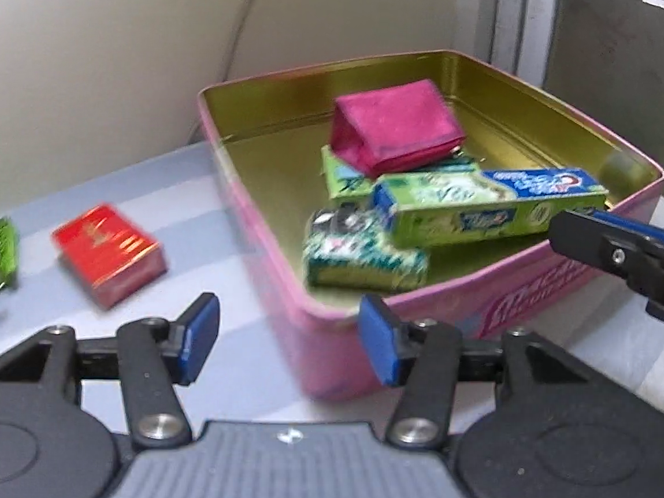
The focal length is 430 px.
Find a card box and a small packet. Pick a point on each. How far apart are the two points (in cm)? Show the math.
Card box: at (107, 253), depth ≈ 27.4 cm
Small packet: at (364, 256), depth ≈ 25.4 cm
Difference in the image plane ≈ 16.8 cm
Depth difference = 27.4 − 25.4 = 2.0 cm
Total distance = √(difference in the image plane² + depth difference²) = √(16.8² + 2.0²) = 16.9 cm
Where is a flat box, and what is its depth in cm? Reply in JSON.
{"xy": [344, 181], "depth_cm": 31.8}
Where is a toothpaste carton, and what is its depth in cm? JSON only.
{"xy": [489, 207], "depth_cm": 25.8}
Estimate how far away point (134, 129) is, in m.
0.409
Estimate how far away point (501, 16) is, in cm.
52.9
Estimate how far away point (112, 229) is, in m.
0.297
